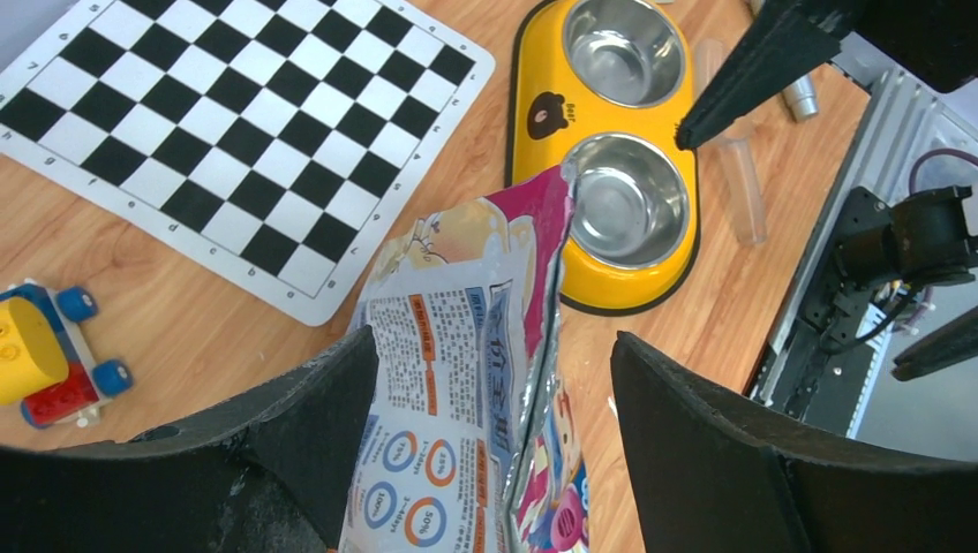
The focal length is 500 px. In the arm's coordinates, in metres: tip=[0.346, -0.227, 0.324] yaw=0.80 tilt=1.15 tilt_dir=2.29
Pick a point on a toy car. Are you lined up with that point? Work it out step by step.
Toy car: at (52, 377)
Going straight down, the gripper lands at: (450, 371)
Error right in the image ≈ -0.248 m
Error up in the image ≈ -0.003 m
Image right, in the arm's axes = (cos(yaw), sin(yaw)) = (cos(0.80), sin(0.80)) = (0.697, 0.717)
Image up, in the arm's axes = (-sin(yaw), cos(yaw)) = (-0.717, 0.697)
Move = error right × image right + error up × image up = -0.248 × (0.697, 0.717) + (-0.003) × (-0.717, 0.697) = (-0.171, -0.180) m
New position = tip + move = (0.346, -0.227) + (-0.171, -0.180) = (0.175, -0.407) m
Length of the move = √((-0.171)² + (-0.180)²) = 0.248 m
Lined up (within 0.02 m)? 0.248 ≥ 0.02, so no
